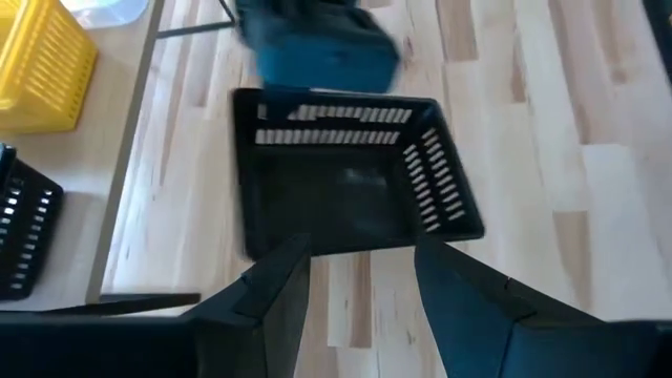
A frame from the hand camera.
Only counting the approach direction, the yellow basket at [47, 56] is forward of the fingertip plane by 19.5 cm.
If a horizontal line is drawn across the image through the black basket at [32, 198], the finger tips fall below it.
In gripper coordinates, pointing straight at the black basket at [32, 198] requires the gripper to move down.
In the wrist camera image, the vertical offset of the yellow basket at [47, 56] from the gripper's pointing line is 6.6 cm up.
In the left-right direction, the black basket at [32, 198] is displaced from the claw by 23.7 cm to the left.
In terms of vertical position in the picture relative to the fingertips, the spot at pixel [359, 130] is further up.
